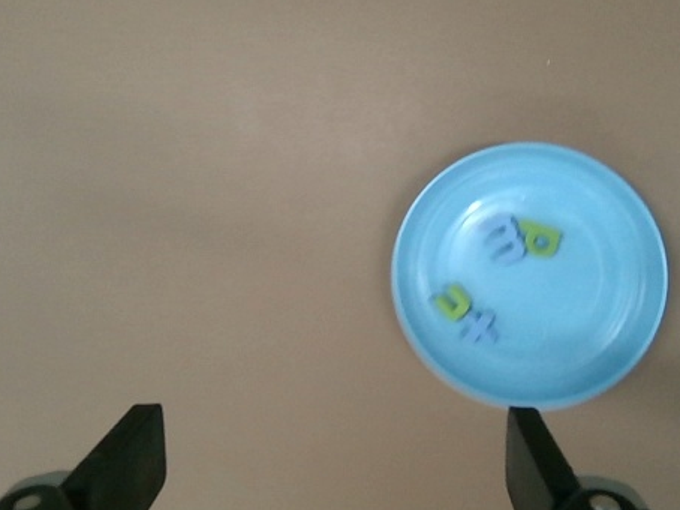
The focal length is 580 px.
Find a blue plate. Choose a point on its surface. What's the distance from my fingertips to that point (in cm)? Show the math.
Where the fingertips would meet: pixel (335, 439), depth ≈ 16.4 cm
Blue plate: pixel (532, 258), depth ≈ 44.6 cm
Ahead = object depth - fingertip depth = 44.6 - 16.4 = 28.2 cm
Right of the fingertips ≈ 13.4 cm
Down from the fingertips ≈ -3.2 cm
Distance = √(ahead² + right² + down²) = √(28.2² + 13.4² + (-3.2)²) = 31.4 cm
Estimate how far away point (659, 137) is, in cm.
42.6
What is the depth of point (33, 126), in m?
0.557
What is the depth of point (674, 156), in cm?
42.5
